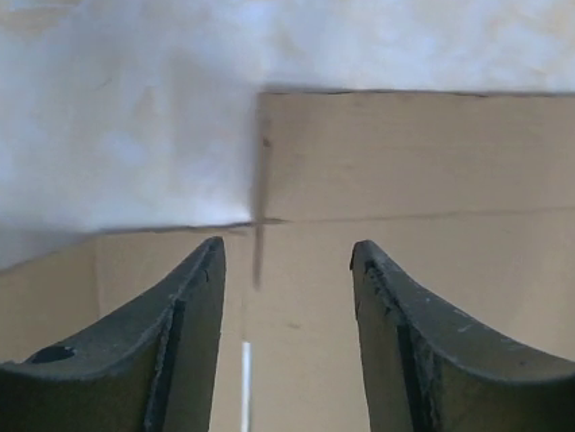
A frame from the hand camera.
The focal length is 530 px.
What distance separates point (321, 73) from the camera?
~0.219 m
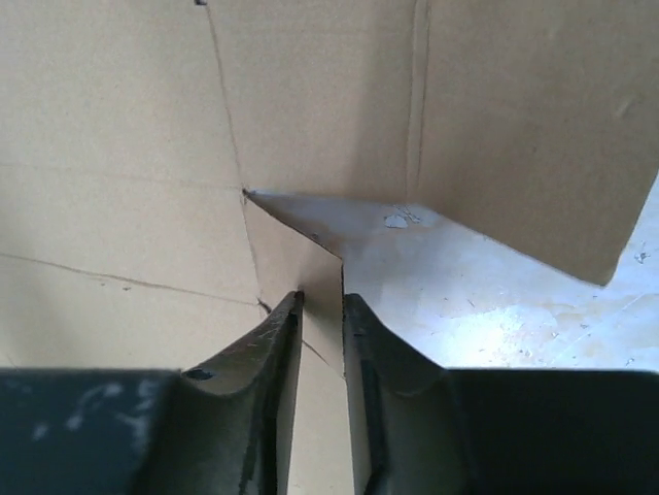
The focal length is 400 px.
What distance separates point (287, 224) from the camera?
~0.156 m
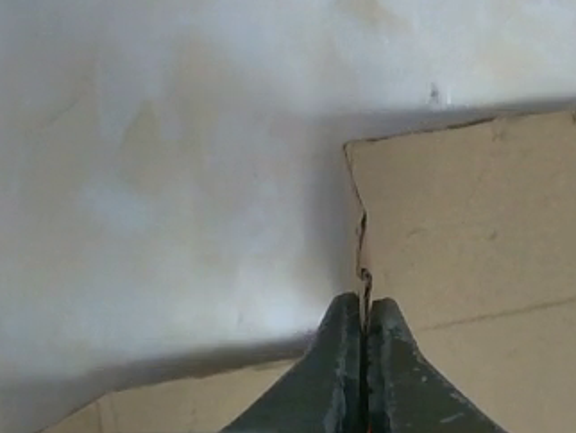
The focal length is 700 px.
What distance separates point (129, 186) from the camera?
~0.175 m
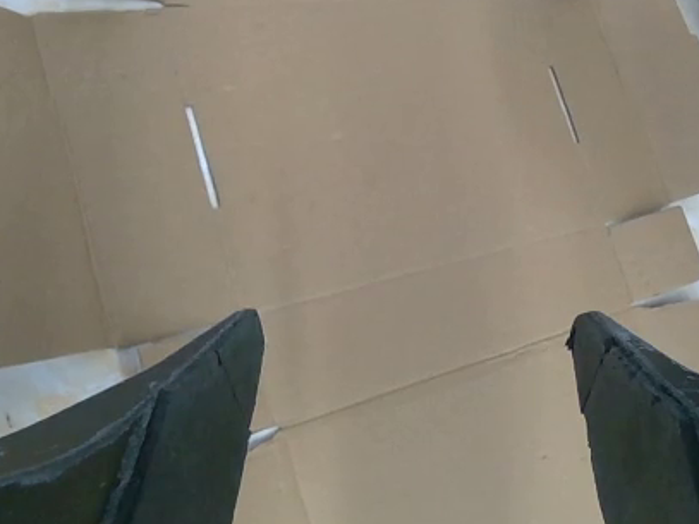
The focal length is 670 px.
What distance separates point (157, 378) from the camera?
~0.108 m
